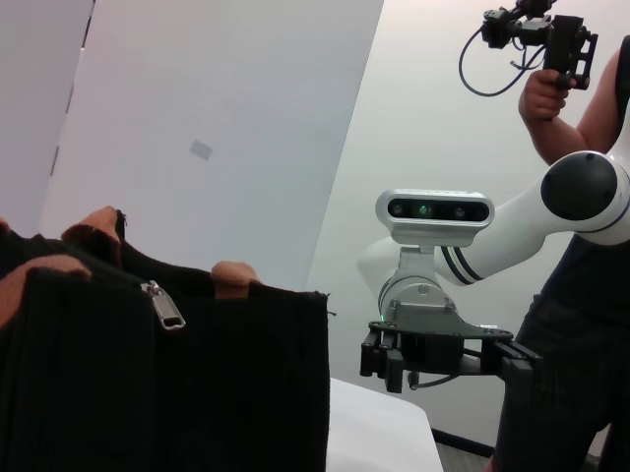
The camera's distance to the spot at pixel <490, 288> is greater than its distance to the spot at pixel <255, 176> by 1.2 m.
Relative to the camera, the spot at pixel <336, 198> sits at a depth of 2.0 m.
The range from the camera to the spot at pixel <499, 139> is 2.0 m.
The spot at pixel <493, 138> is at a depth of 2.0 m.
